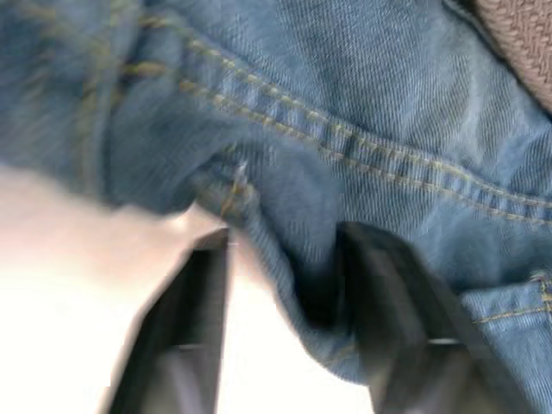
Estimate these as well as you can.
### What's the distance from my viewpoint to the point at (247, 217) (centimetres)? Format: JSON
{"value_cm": 8.2}

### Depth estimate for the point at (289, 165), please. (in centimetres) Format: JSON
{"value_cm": 8.8}

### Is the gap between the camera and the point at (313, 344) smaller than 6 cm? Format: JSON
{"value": false}

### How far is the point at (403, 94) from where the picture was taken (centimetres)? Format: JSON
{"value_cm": 10.2}

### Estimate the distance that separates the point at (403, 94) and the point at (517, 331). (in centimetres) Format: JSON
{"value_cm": 8.7}

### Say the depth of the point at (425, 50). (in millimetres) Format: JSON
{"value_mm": 106}

